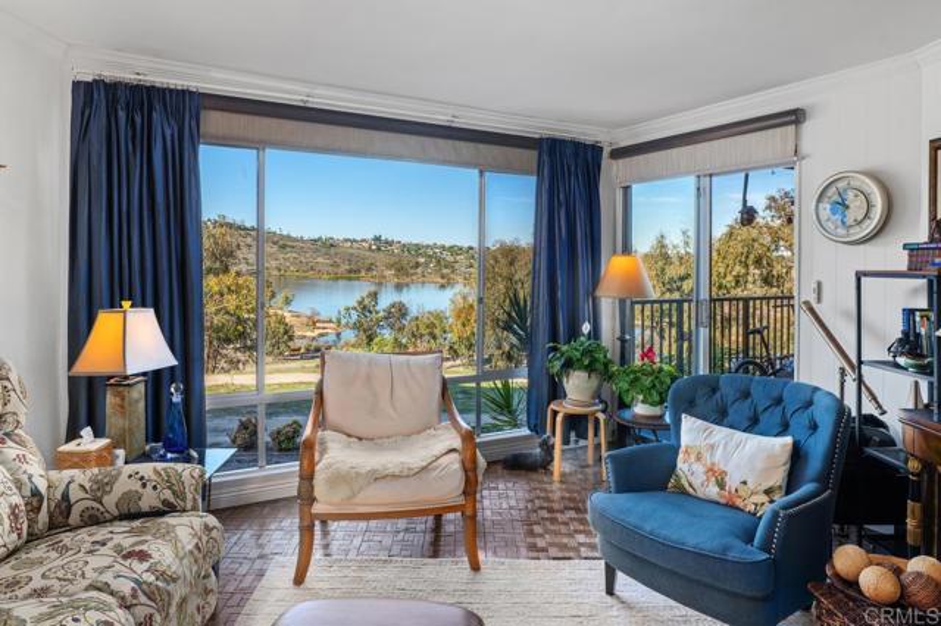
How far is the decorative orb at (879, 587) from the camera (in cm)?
168.0
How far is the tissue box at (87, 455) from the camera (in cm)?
244.0
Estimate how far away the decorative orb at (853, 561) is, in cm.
179.0
